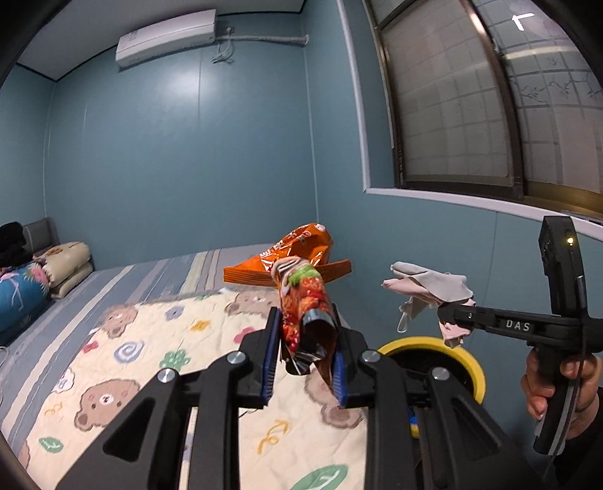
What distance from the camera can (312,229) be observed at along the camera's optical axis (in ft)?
0.557

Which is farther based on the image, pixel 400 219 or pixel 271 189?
pixel 271 189

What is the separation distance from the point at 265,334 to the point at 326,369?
3.3cm

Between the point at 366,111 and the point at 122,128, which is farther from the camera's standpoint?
the point at 122,128

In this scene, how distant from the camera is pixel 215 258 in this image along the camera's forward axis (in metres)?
1.503

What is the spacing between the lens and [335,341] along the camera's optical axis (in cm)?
9.0

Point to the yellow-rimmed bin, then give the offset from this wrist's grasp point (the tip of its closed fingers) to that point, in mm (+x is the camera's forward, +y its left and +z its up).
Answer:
[475,371], offset (218, -376, -215)

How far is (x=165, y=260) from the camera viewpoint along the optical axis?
5.186 ft

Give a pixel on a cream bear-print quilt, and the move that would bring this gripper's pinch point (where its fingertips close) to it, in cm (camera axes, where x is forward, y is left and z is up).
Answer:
(151, 362), offset (36.8, 42.1, -26.3)

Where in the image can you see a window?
(490, 113)

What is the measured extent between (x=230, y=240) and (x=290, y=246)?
168.8 cm

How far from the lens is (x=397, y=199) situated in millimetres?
783

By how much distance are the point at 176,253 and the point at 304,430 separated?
172.0 cm

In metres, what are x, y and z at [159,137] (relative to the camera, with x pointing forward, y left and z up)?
(1.393, 1.120, 0.934)

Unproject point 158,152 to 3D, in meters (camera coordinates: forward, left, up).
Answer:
(1.427, 1.123, 0.812)

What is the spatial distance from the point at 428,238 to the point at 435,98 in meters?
0.581

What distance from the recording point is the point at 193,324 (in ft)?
2.206

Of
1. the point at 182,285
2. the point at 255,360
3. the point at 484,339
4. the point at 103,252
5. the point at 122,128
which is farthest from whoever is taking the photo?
the point at 103,252

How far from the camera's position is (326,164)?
1468 mm

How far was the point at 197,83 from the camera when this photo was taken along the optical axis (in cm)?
132.8

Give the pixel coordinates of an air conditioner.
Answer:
(166, 38)
